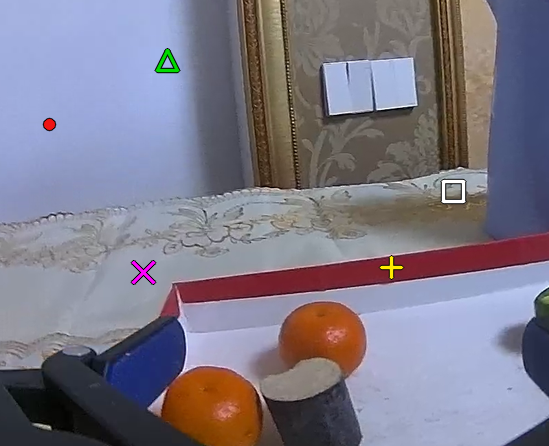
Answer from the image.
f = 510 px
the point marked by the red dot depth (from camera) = 84.0 cm
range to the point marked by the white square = 54.6 cm
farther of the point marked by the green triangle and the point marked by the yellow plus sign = The point marked by the green triangle
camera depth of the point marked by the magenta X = 42.1 cm
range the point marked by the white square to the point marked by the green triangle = 56.3 cm
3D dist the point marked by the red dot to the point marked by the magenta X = 55.4 cm
